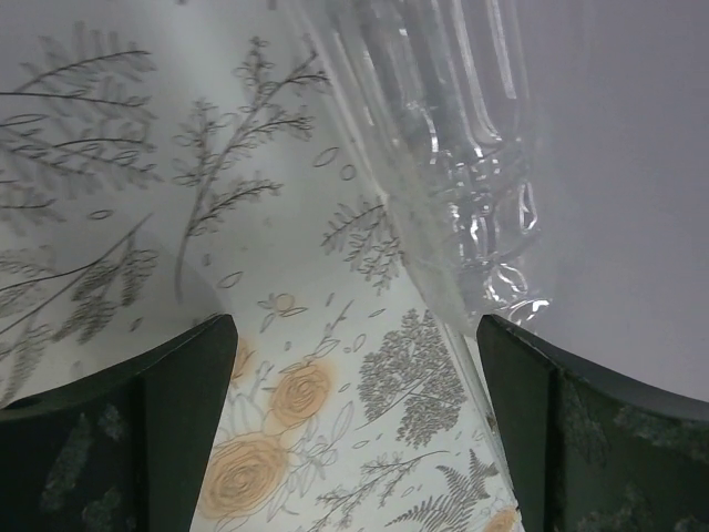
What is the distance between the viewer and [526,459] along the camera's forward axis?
107mm

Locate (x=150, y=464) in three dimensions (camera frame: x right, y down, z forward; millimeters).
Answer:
(-45, 41, 92)

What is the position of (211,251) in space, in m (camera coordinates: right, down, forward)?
(-0.050, -0.007, 0.145)

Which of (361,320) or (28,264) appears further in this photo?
(361,320)

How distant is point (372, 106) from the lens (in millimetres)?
164

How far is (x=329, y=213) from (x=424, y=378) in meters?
0.108

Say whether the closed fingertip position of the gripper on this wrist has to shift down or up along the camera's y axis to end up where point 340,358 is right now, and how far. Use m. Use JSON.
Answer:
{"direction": "down", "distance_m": 0.019}

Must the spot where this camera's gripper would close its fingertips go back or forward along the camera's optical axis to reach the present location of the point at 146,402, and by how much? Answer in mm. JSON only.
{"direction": "back", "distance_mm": 59}

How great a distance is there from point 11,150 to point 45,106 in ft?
0.046

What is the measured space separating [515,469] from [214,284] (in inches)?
4.31

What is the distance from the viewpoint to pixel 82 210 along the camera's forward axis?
0.122 m

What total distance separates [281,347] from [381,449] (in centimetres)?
9.1

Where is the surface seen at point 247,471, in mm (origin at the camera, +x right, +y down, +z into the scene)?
(-46, 83, 179)

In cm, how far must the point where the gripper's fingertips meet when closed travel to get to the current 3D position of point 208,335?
4.8

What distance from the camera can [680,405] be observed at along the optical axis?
72mm

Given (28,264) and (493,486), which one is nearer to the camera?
(28,264)

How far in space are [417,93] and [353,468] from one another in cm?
17.6

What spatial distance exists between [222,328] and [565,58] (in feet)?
0.685

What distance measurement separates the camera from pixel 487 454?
28.5 centimetres

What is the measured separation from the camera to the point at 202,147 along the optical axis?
0.135 m

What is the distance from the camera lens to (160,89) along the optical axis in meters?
0.124

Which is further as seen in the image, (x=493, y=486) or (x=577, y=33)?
(x=493, y=486)

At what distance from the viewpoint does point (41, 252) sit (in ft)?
0.390

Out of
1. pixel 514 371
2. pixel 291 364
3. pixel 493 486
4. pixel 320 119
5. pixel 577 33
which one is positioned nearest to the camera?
pixel 514 371

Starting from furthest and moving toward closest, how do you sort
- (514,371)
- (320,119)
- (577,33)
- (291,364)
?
(577,33)
(291,364)
(320,119)
(514,371)

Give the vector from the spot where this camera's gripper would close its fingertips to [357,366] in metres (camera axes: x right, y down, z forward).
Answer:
(0.001, 0.024, 0.048)

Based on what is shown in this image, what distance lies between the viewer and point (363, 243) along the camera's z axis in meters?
0.180
